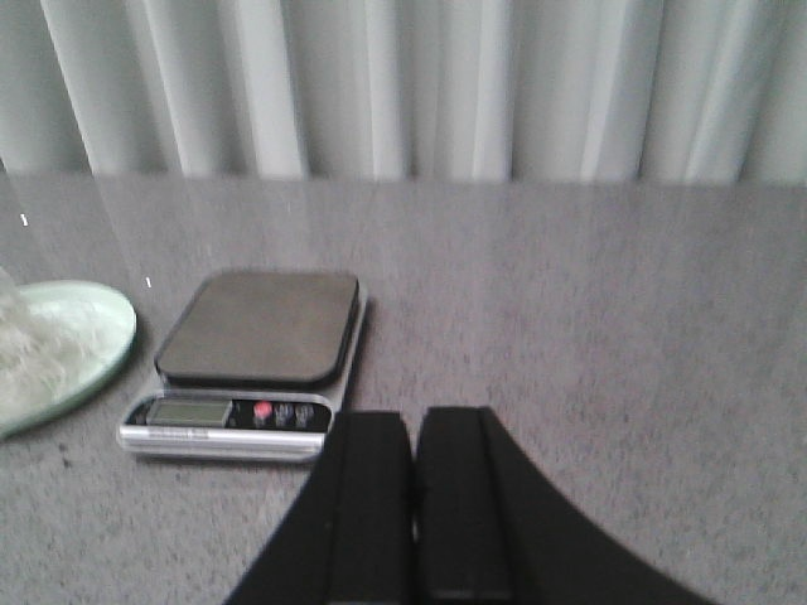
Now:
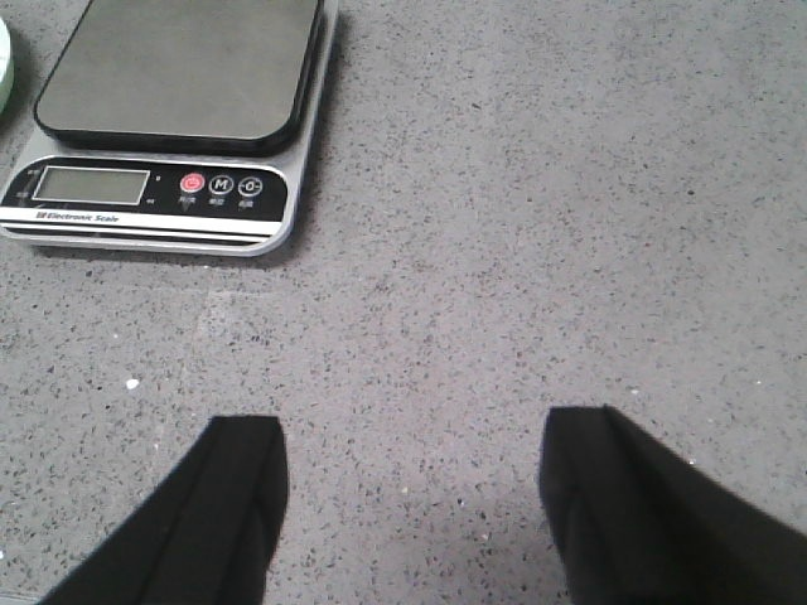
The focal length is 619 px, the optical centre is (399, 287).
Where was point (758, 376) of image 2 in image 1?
[688, 549]
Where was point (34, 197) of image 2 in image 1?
[148, 419]
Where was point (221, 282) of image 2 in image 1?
[277, 482]
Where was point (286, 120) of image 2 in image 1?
[332, 366]
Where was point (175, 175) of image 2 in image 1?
[251, 403]
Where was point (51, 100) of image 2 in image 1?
[167, 355]
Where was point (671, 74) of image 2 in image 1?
[605, 338]
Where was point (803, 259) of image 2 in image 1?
[714, 464]
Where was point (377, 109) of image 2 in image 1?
[394, 360]
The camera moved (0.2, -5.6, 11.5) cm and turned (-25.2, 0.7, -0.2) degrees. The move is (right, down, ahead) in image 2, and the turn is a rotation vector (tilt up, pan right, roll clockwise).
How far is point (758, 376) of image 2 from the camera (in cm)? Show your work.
Same point in image 1: (688, 549)
Lens distortion: small
Corrected for the turn = (688, 549) rotated by (25.2, -0.7, 0.2) degrees = (656, 263)
Parallax in y = 263 - 376 = -113 px
Pixels from centre = 263 - 287 = -24 px
Depth = (focal length * move down - pixels from centre * move ahead) / parallax = (619 * (-5.6) - (-24) * 11.5) / (-113) = (-3466.4 - (-276)) / (-113) = -3190.4 / (-113) = 28.2 cm
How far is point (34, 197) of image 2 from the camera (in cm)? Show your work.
Same point in image 1: (148, 419)
Lens distortion: small
Corrected for the turn = (148, 419) rotated by (25.2, -0.7, 0.2) degrees = (138, 141)
Parallax in x = 138 - 34 = 104 px
Pixels from centre = 138 - 399 = -261 px
Depth = (focal length * move right - pixels from centre * move ahead) / parallax = (619 * 0.2 - (-261) * 11.5) / 104 = (123.8 - (-3001.5)) / 104 = 3125.3 / 104 = 30.1 cm
